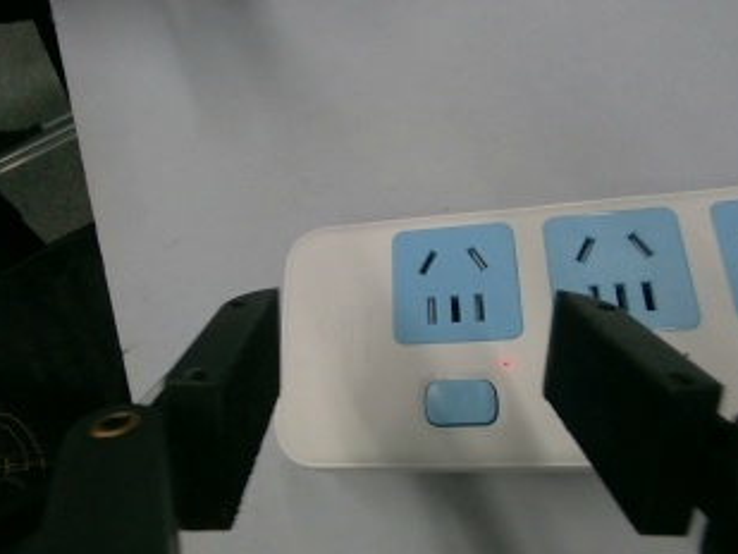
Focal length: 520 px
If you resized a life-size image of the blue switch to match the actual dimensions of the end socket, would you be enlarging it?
yes

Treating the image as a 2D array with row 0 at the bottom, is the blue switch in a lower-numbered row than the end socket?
yes

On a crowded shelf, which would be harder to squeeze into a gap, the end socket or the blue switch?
the end socket

